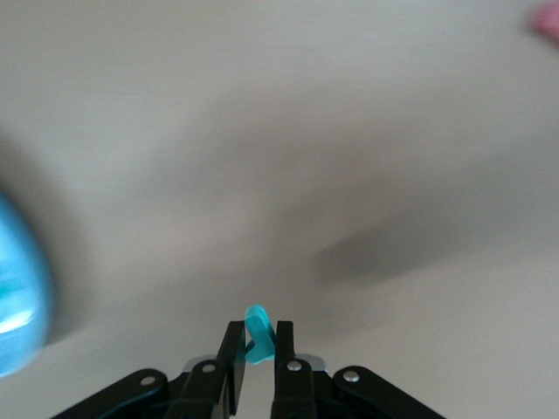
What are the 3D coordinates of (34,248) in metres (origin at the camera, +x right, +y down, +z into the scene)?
(-0.153, 0.022, 0.207)

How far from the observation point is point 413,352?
0.209 m

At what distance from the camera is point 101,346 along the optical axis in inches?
9.84

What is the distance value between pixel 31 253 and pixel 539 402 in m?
0.325

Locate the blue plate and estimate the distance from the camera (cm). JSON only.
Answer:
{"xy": [18, 305], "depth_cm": 23.2}

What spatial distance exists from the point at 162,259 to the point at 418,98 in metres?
0.167

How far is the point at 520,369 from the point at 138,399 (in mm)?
216

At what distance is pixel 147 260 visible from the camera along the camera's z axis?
211 mm

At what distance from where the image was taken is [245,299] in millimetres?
212

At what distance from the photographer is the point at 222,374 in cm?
11.4

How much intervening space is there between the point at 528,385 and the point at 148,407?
0.223 metres

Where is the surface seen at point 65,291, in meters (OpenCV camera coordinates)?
(-0.148, 0.053, 0.230)

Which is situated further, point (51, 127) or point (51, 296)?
point (51, 296)

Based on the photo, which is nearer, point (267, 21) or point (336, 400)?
point (336, 400)

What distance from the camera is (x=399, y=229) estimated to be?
0.583ft

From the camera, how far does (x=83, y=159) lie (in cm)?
18.8

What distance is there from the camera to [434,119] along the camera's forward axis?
153 millimetres

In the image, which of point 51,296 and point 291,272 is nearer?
point 291,272
